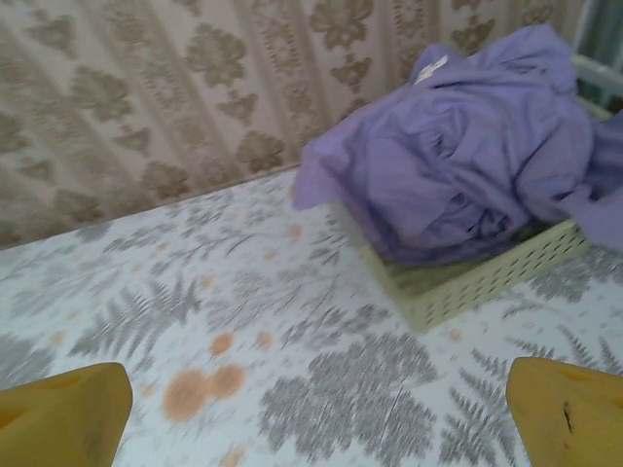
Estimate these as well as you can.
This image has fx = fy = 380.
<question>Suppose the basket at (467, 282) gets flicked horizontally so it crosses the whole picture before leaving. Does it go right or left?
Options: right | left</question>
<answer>left</answer>
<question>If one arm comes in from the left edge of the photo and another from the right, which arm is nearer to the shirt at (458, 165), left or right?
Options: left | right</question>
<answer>right</answer>
